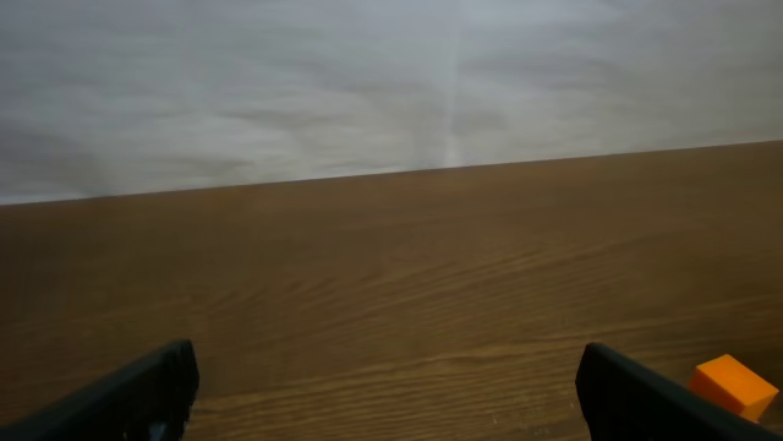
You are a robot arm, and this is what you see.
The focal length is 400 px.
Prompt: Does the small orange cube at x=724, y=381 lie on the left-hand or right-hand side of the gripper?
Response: Right.

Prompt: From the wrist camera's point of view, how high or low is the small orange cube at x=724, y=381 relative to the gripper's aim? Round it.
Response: 10 centimetres down.

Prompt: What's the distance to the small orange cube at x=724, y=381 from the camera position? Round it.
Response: 22 centimetres.

